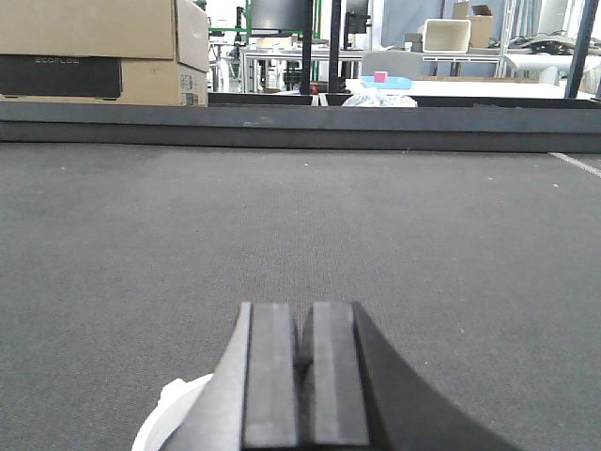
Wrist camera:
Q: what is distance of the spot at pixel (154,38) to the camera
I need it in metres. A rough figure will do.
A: Depth: 0.88 metres.
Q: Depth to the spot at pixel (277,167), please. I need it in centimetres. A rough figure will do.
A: The spot at pixel (277,167) sits about 81 centimetres away.
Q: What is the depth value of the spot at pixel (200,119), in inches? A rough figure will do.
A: Maybe 35 inches.
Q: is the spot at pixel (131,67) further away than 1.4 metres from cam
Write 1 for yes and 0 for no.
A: 0
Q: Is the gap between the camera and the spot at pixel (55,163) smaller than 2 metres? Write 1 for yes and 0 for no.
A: 1
